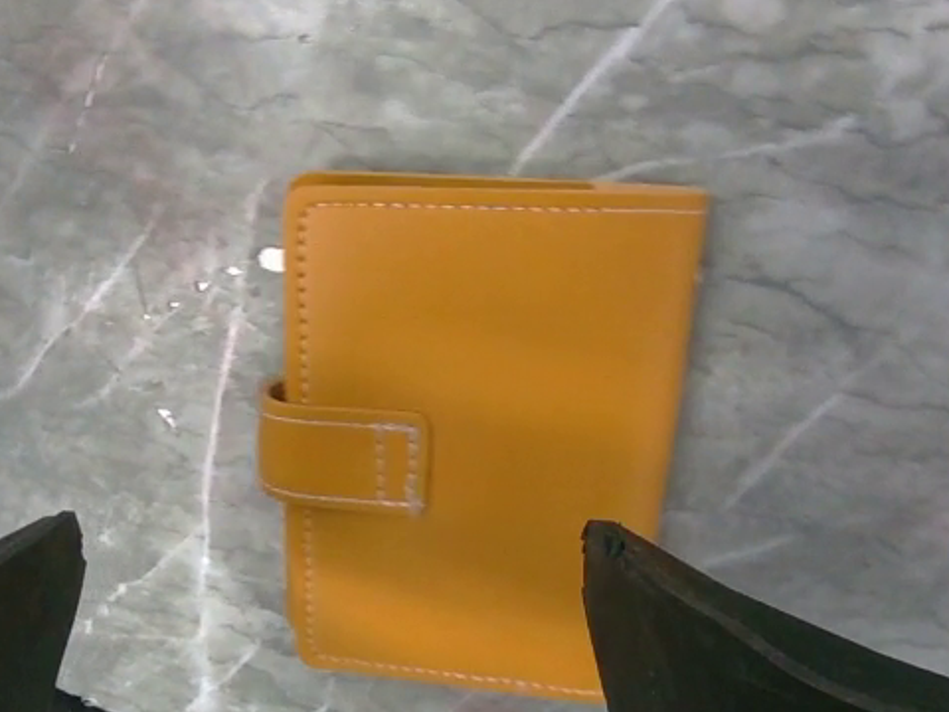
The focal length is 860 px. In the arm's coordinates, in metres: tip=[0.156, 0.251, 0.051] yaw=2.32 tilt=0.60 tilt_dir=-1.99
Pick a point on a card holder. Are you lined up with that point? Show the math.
Card holder: pixel (473, 400)
Where the gripper would land if it went straight down: (359, 486)
Gap right in the image ≈ 0.021 m
Gap up in the image ≈ 0.018 m
Image right, in the arm's axes = (cos(yaw), sin(yaw)) = (cos(2.32), sin(2.32)) = (-0.681, 0.732)
Image up, in the arm's axes = (-sin(yaw), cos(yaw)) = (-0.732, -0.681)
Move = gap right × image right + gap up × image up = 0.021 × (-0.681, 0.732) + 0.018 × (-0.732, -0.681) = (-0.027, 0.003) m
Target = tip + move = (0.156, 0.251) + (-0.027, 0.003) = (0.129, 0.254) m
Length of the move = √((-0.027)² + 0.003²) = 0.027 m
Lined up (within 0.02 m)? 0.027 ≥ 0.02, so no
